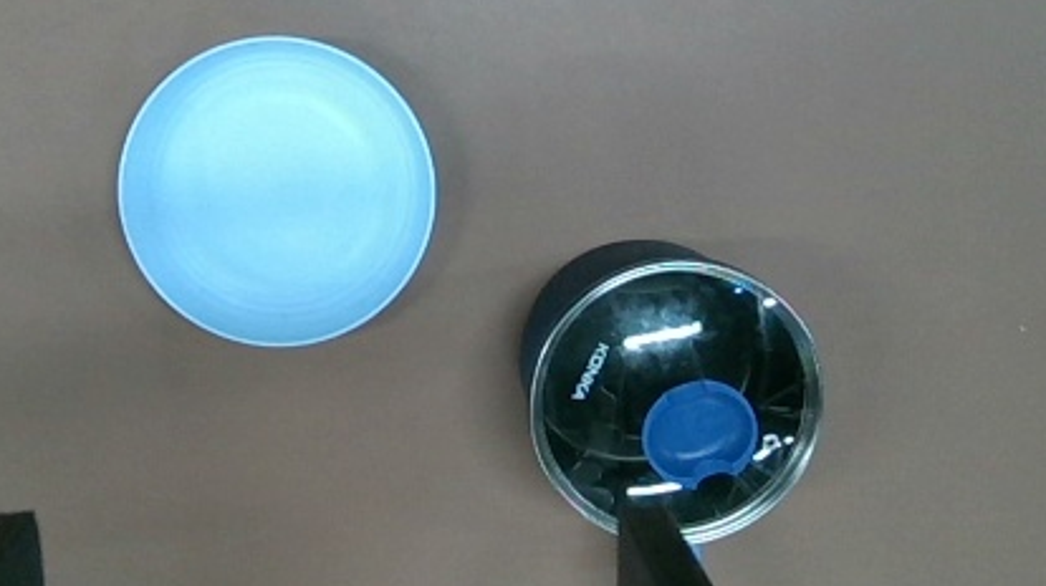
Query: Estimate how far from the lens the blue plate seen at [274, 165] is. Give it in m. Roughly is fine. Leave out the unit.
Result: 0.64
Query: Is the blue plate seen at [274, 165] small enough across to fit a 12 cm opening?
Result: No.
